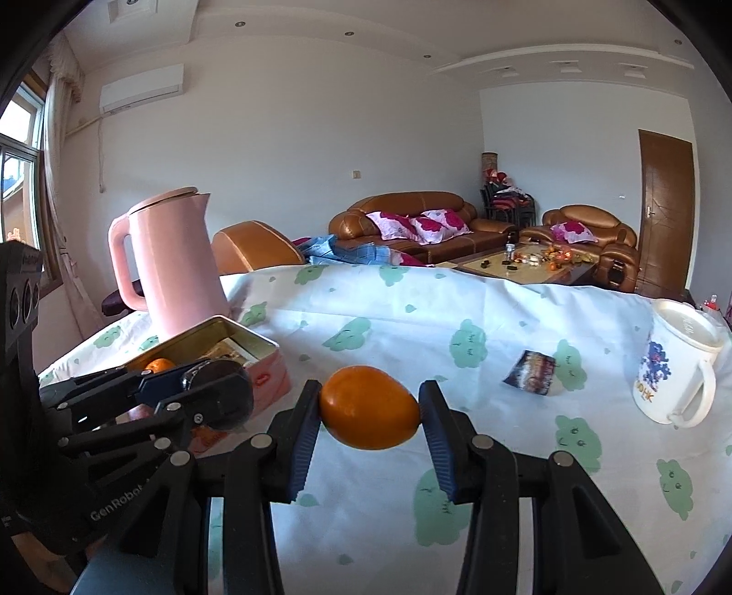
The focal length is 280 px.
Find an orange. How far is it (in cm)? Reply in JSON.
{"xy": [368, 406], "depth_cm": 9.9}
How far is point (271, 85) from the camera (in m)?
1.881
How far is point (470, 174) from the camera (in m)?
3.633
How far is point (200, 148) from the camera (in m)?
1.770
